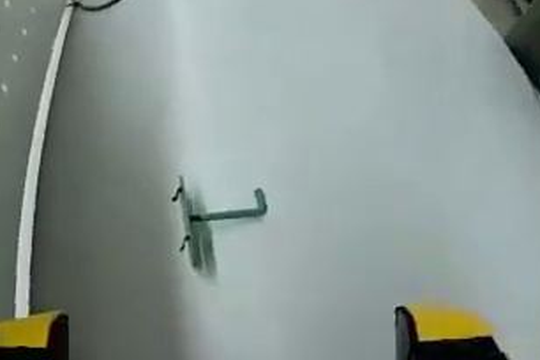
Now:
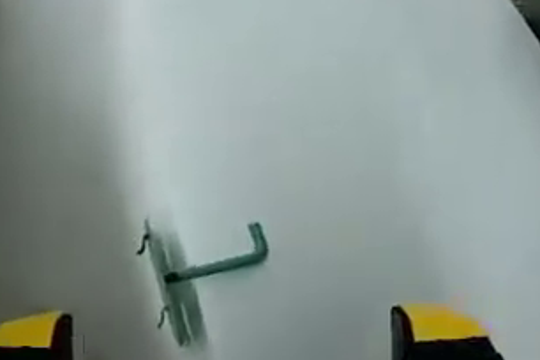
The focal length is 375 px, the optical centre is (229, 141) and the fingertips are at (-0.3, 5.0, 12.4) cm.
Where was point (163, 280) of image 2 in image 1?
[188, 218]
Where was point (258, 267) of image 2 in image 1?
[260, 219]
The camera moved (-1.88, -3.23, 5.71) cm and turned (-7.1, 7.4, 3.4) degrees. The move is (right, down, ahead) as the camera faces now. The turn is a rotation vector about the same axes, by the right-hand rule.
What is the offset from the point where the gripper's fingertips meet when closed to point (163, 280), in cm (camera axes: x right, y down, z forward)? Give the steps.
Same point in image 1: (188, 218)
Lens distortion: small
With the camera's turn undone = (188, 218) rotated by (7.1, -7.4, -3.4) degrees = (143, 175)
Shift in y = 175 - 280 = -105 px
Pixels from centre = 175 - 141 = 34 px
Depth = (focal length * move down - pixels from centre * move ahead) / shift = (375 * (-3.23) - 34 * 5.71) / (-105) = (-1211.25 - 194.14) / (-105) = -1405.39 / (-105) = 13.4 cm
Right of the camera ~ -2.5 cm
Down from the camera ~ 5.2 cm
From the fingertips = (right, down, depth) - fingertips = (-2.5, 5.2, 13.4) - (-0.3, 5.0, 12.4) = (-2.2, 0.2, 1.0) cm
Would closing now pinch that exact spot? maybe
